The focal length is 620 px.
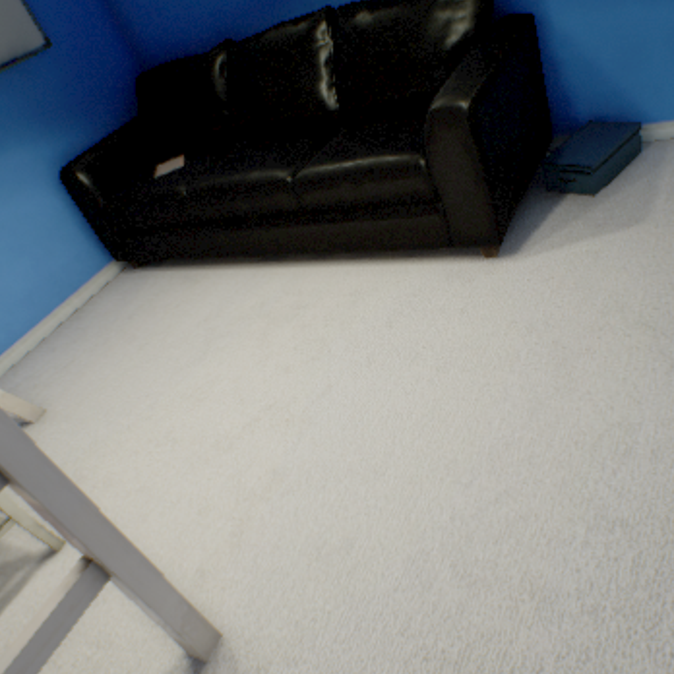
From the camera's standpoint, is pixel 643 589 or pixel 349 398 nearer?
pixel 643 589

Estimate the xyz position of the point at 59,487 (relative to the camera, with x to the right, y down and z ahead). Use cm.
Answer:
(-55, 30, 127)

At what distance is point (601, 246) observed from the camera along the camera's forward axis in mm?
2341

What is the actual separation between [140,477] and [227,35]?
2.56 m

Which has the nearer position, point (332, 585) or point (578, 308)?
point (332, 585)

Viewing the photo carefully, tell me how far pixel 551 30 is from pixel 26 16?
2714 mm

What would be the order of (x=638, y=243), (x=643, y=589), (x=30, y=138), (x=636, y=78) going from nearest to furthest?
(x=643, y=589), (x=638, y=243), (x=636, y=78), (x=30, y=138)

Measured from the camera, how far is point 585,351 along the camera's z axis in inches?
76.7

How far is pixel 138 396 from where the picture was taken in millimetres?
2738

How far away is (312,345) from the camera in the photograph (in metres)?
2.54

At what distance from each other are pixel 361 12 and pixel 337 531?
7.41 feet

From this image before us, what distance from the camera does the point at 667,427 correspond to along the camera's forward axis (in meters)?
1.62

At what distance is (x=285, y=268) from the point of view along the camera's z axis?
10.4 ft

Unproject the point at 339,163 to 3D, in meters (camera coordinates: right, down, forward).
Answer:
(0.02, -0.73, 2.62)

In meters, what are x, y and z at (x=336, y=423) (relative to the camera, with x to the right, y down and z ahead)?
(0.00, 0.30, 2.13)

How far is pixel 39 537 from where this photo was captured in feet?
6.87

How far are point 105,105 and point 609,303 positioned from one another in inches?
125

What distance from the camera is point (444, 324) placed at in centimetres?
233

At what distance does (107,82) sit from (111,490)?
2647 millimetres

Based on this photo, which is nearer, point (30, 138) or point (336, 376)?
point (336, 376)

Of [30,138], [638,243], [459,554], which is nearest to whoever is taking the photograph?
[459,554]

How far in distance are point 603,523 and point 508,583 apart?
278 mm

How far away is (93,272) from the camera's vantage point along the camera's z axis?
3.80 metres
